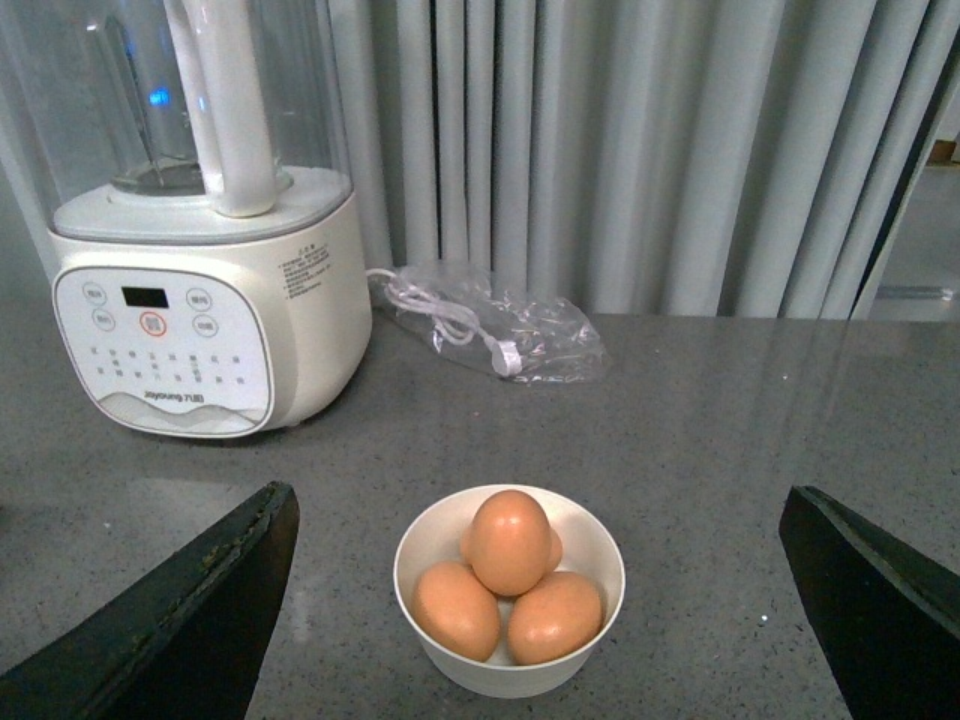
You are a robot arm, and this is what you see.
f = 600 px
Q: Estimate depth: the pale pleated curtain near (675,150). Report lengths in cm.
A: 61.2 centimetres.
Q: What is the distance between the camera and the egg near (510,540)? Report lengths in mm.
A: 292 millimetres.
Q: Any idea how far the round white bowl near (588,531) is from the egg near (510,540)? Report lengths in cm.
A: 6.5 centimetres.
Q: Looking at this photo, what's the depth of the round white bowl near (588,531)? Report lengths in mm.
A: 336 millimetres.
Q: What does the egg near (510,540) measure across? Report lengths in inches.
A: 1.9 inches.
